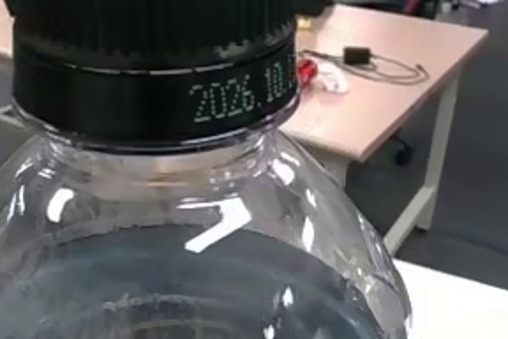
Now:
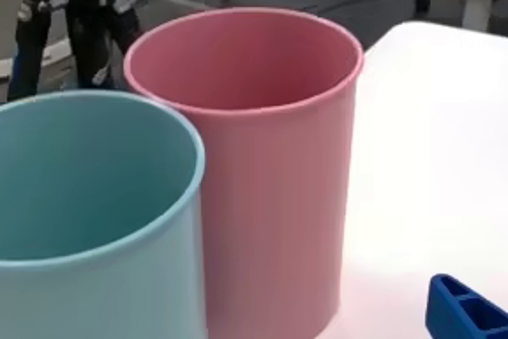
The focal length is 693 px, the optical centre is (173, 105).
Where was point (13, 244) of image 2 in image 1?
out of view
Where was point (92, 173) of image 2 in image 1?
out of view
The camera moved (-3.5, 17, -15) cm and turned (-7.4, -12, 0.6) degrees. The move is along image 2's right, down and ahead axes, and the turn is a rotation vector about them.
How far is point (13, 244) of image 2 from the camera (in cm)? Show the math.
Same point in image 1: out of view, so can't triangulate
Depth by eye ≈ 46.7 cm
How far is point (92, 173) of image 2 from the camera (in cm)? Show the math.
Same point in image 1: out of view, so can't triangulate
Depth by eye ≈ 46.9 cm
